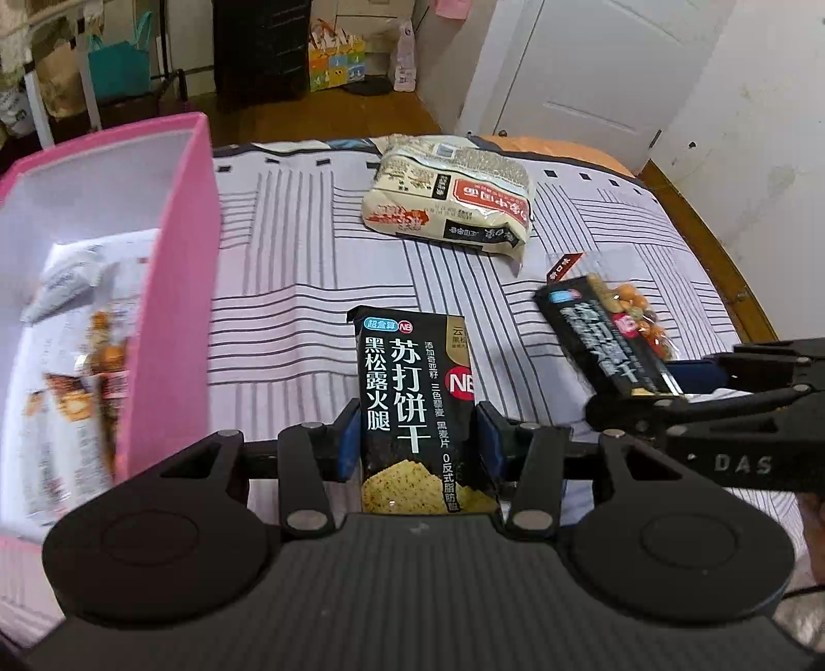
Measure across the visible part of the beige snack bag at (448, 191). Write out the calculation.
Actual size ≈ 13.4 cm
Opposite edges: (375, 172), (531, 213)
Size in pixels = √((531 - 375)² + (213 - 172)²) = 161 px
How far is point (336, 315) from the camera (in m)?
0.254
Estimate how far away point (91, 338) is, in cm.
18.4
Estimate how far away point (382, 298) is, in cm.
26.9
